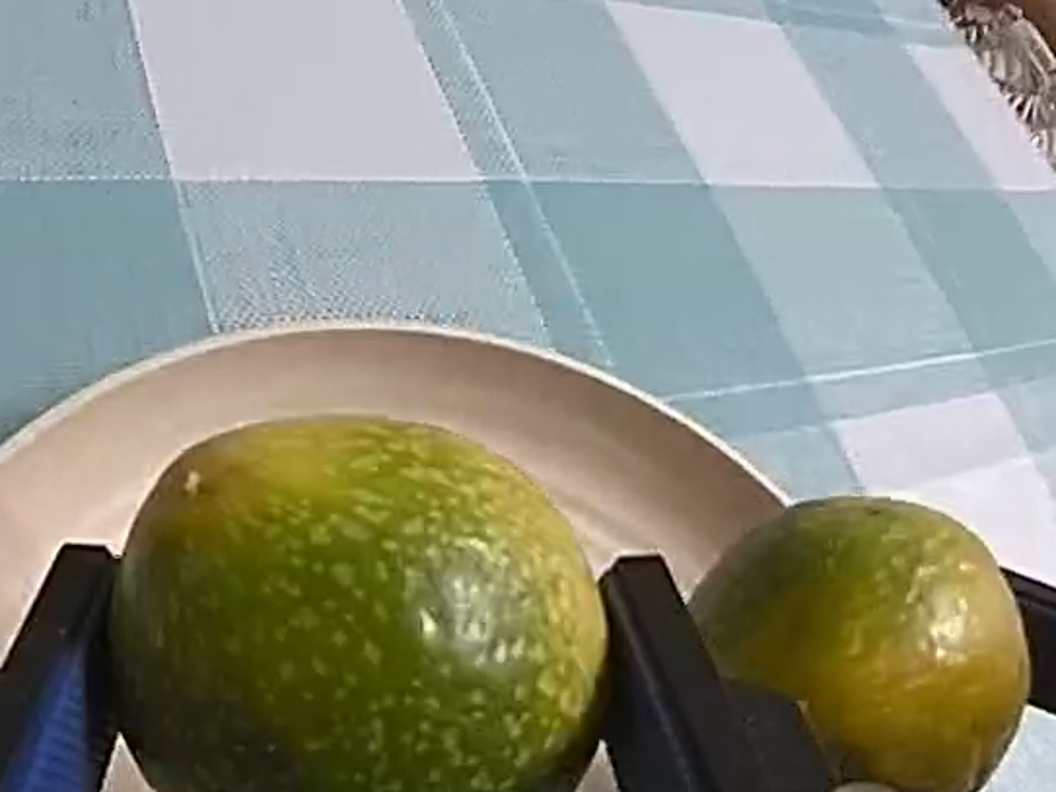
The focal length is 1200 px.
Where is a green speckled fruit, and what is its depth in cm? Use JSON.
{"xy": [354, 617], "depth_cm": 9.6}
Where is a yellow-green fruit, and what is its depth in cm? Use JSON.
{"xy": [862, 610], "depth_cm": 12.8}
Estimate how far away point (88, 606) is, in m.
0.111
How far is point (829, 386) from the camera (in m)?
0.290
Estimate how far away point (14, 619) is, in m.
0.170
